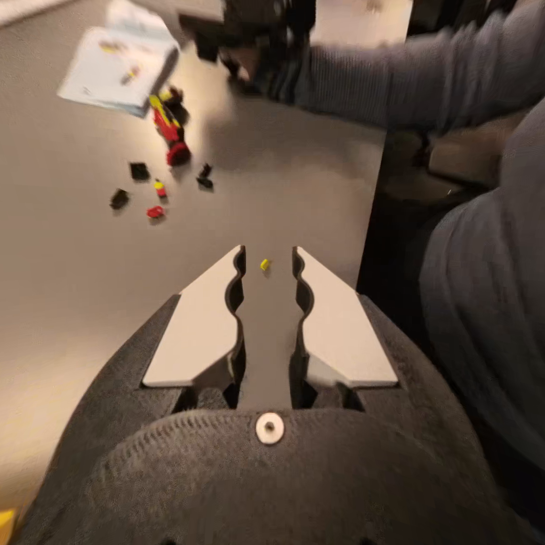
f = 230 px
the instruction booklet at <117, 67> camera range = 28.8cm
the black chunk at <119, 198> camera range = 23.1cm
the grey table at <74, 294> camera range = 20.2cm
